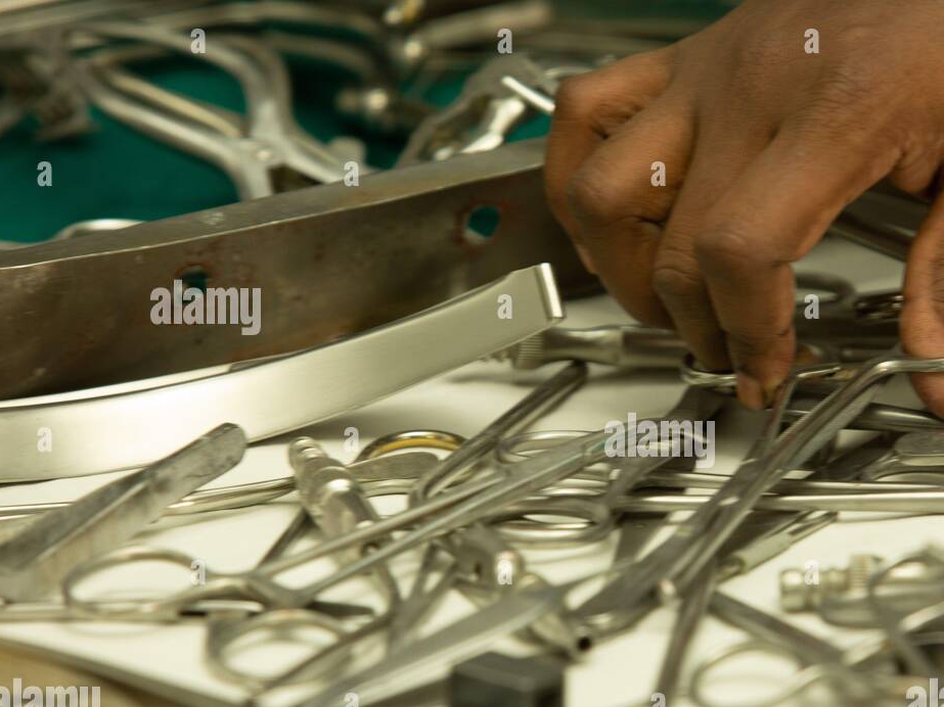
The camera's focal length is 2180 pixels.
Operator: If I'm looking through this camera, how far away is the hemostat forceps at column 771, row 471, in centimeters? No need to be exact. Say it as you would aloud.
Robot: Fifty-two centimetres.
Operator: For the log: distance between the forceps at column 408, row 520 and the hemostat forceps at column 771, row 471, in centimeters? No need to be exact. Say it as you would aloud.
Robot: Nine centimetres.
